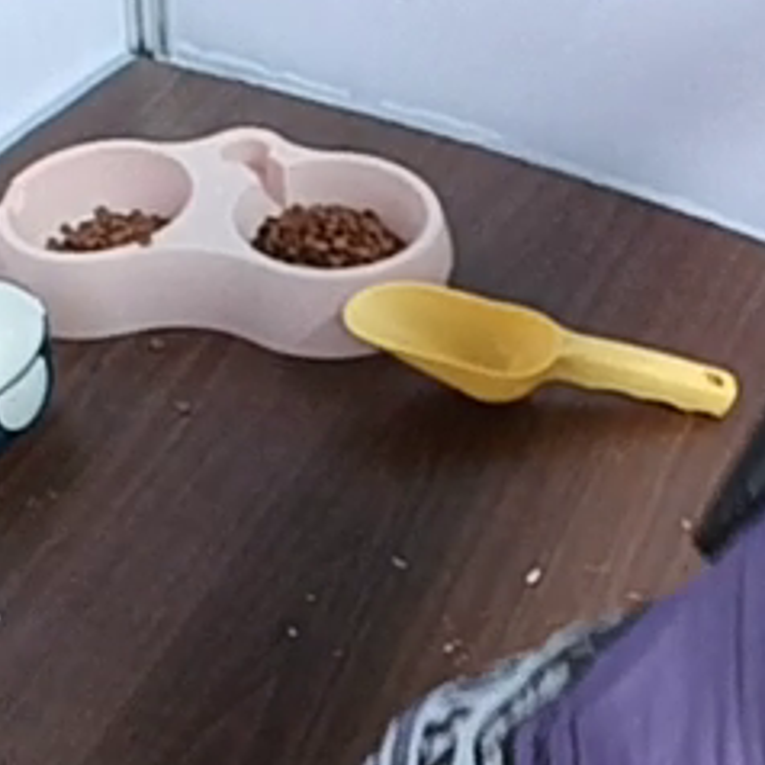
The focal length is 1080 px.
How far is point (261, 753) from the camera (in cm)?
46.7
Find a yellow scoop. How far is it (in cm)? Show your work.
Position in the image: (490, 348)
Edge pixels: (344, 312), (723, 413)
Size in pixels = sqrt((723 - 344)^2 + (413 - 312)^2) = 392 px
Physical size ≈ 22.9 cm
Depth = focal length * physical size / size in pixels = 1080 * 22.9 / 392 = 63.1 cm
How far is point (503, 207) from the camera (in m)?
0.76
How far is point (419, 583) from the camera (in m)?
0.54
